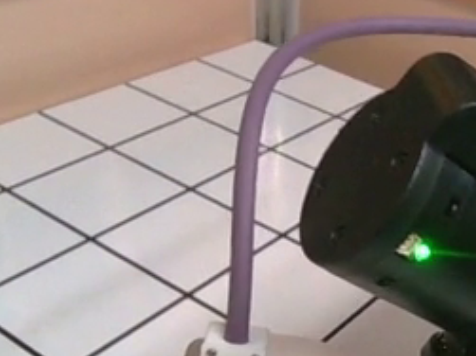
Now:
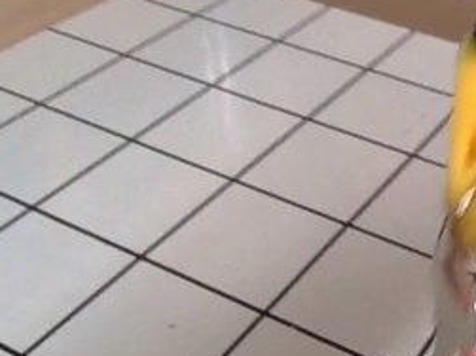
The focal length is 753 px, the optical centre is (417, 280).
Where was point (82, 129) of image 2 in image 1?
[145, 175]
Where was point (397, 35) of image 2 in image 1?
hidden
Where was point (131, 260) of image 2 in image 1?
[178, 297]
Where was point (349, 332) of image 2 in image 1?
out of view
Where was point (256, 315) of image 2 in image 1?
out of view
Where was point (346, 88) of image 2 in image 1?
hidden
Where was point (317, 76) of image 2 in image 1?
hidden
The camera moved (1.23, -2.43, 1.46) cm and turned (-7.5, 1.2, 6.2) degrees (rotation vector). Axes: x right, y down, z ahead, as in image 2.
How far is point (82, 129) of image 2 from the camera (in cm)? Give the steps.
In image 1: (145, 175)
Lens distortion: small
Corrected for the turn = (145, 175) rotated by (7.5, -1.2, -6.2) degrees = (104, 103)
Shift in y = 103 - 129 = -26 px
Pixels from centre = 103 - 280 = -177 px
Depth = (focal length * move down - pixels from centre * move ahead) / shift = (753 * (-2.43) - (-177) * 1.46) / (-26) = (-1829.79 - (-258.42)) / (-26) = -1571.37 / (-26) = 60.4 cm
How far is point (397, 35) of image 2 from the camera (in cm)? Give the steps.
In image 1: hidden, so can't triangulate
Depth ≈ 74.7 cm
